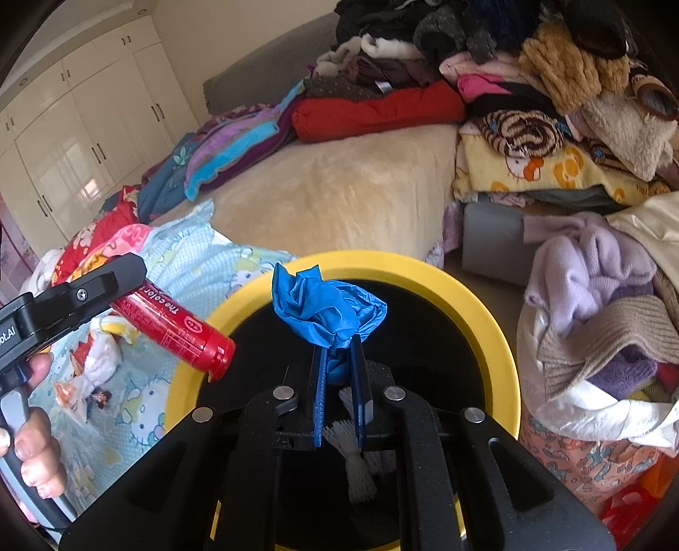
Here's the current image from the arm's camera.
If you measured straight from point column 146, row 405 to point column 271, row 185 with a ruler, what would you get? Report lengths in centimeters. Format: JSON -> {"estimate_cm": 49.6}
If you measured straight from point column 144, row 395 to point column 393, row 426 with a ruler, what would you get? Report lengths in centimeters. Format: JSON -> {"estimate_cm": 30.9}
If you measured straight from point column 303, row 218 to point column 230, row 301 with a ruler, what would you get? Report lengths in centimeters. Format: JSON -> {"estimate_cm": 19.8}
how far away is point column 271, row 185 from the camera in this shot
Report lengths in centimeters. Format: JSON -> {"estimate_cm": 55.0}
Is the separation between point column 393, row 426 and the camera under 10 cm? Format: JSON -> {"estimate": true}
